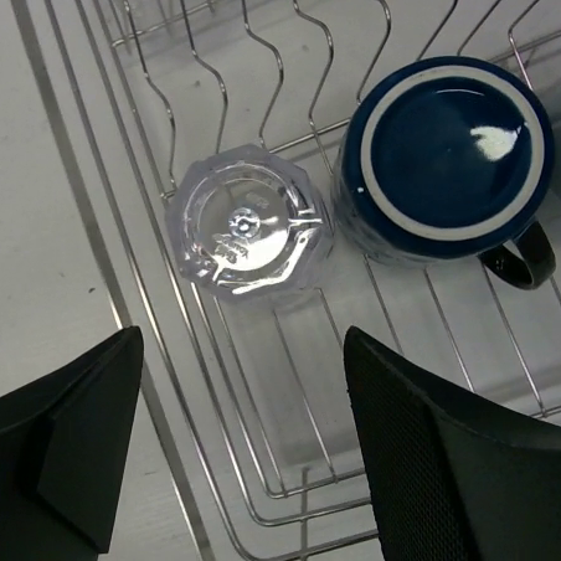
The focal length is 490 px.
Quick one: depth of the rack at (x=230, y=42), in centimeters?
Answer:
32.5 centimeters.
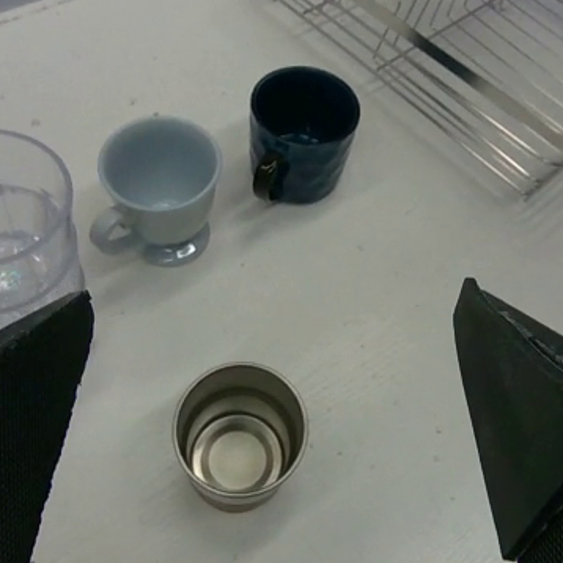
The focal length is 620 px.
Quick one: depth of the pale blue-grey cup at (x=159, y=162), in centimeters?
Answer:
47.1 centimeters.
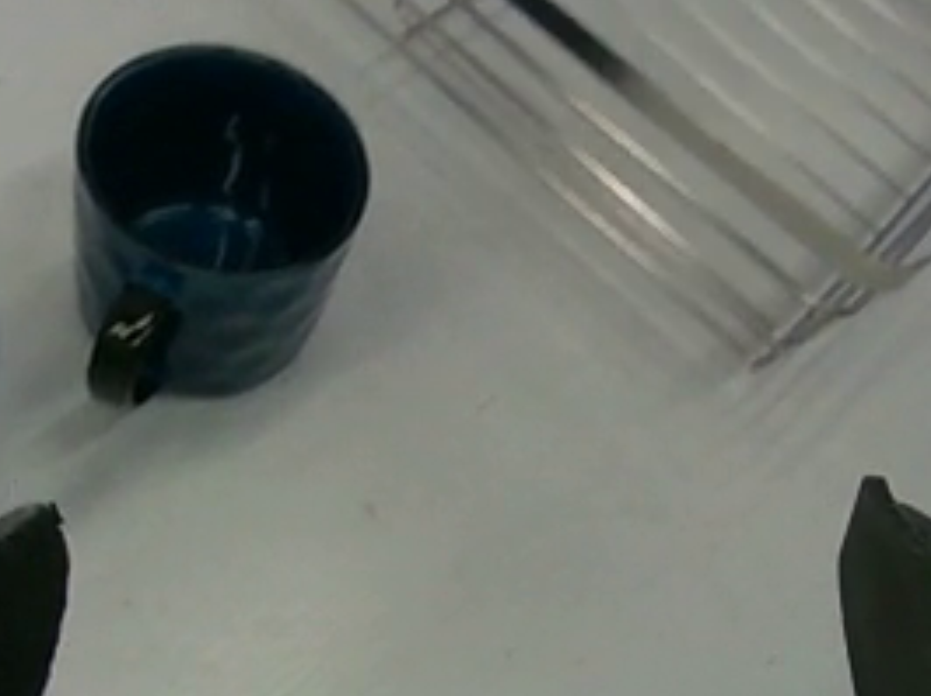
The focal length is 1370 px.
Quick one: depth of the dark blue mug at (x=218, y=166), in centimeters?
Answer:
47.3 centimeters.
